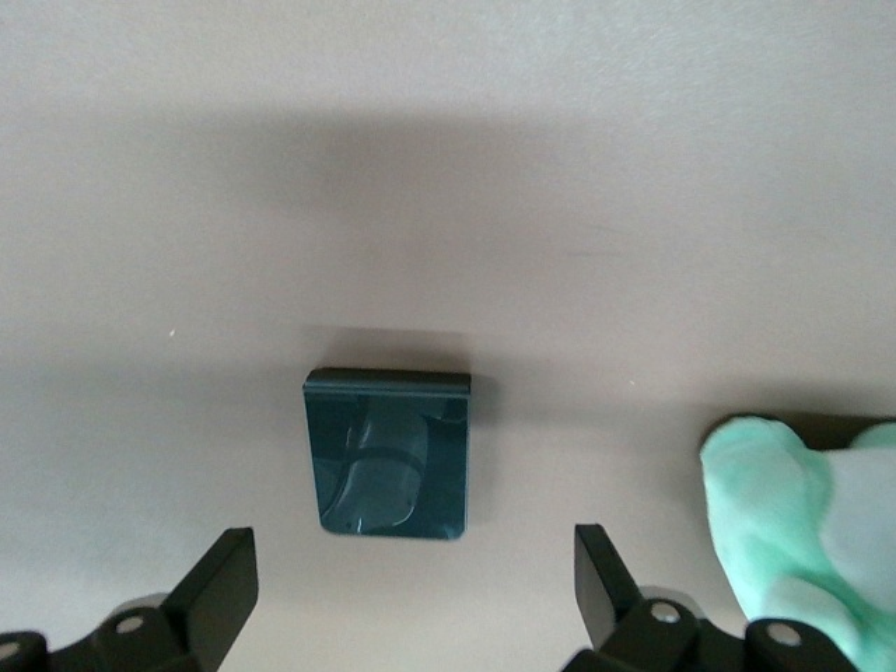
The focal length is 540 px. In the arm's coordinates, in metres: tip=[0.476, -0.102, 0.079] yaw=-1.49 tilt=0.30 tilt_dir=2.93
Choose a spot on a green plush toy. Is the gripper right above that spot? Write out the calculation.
Green plush toy: pixel (801, 517)
Spot straight below the gripper: (438, 410)
Gap right in the picture ~ 0.129 m
Gap up in the picture ~ -0.012 m
Picture right, in the arm's axes = (cos(yaw), sin(yaw)) = (cos(-1.49), sin(-1.49)) = (0.081, -0.997)
Picture up, in the arm's axes = (-sin(yaw), cos(yaw)) = (0.997, 0.081)
Move = gap right * picture right + gap up * picture up = 0.129 * (0.081, -0.997) + (-0.012) * (0.997, 0.081) = (-0.002, -0.130) m
New position = tip + move = (0.476, -0.102) + (-0.002, -0.130) = (0.474, -0.232) m
Length of the move = sqrt((-0.002)**2 + (-0.130)**2) = 0.130 m
Lined up (within 0.02 m)? 0.130 >= 0.02, so no
